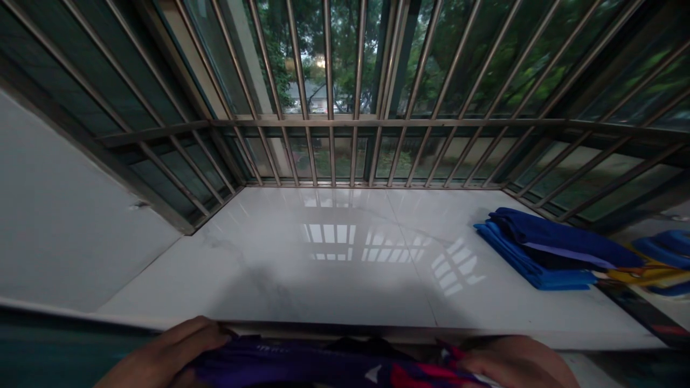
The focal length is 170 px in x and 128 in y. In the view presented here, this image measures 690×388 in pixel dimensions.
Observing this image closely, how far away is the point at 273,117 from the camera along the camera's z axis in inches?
27.89

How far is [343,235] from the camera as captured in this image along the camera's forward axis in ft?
4.380

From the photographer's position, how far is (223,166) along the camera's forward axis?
82.2cm

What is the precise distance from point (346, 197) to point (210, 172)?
2.241 feet

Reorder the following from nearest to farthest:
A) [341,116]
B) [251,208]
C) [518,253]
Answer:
1. [518,253]
2. [341,116]
3. [251,208]

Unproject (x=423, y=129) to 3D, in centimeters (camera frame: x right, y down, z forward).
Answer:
(34.9, -33.0, 70.2)

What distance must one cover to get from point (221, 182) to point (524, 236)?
1.152 metres

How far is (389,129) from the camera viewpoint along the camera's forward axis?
715mm

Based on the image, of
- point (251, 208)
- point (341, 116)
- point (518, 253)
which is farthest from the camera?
point (251, 208)

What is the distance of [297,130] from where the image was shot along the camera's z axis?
2.441ft

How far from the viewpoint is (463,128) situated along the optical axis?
0.732 metres

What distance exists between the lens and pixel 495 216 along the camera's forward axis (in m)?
0.626

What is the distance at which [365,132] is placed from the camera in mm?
732

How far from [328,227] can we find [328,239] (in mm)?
219

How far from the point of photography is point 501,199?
0.885 meters

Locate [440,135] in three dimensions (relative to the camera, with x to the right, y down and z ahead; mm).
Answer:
(428, -301, 715)

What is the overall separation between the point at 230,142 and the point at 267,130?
23.2 centimetres

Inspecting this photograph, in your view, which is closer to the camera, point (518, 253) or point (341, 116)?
point (518, 253)

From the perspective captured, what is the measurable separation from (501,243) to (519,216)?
12.9 cm

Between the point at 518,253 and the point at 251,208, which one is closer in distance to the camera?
the point at 518,253

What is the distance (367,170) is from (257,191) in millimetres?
649

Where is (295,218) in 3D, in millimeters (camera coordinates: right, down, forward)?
(-314, 280, 1184)
